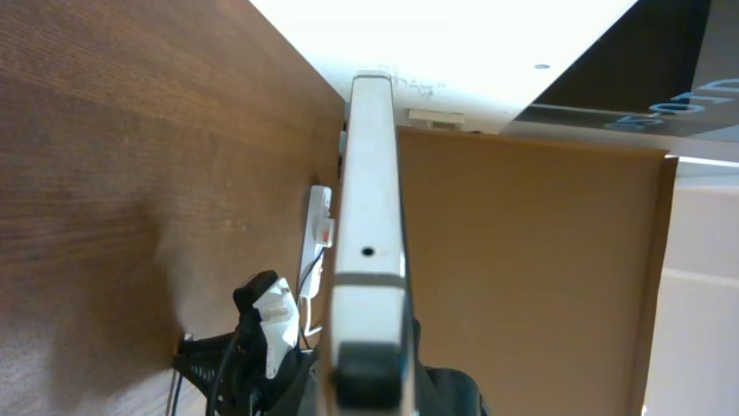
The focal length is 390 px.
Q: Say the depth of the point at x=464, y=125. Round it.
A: 95 cm
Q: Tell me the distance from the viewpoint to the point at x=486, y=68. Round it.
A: 53 cm
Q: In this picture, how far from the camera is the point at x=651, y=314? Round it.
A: 91 cm
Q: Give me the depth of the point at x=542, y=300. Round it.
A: 98 cm
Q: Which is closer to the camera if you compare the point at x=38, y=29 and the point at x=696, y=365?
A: the point at x=38, y=29
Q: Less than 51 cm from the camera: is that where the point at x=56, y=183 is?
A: yes
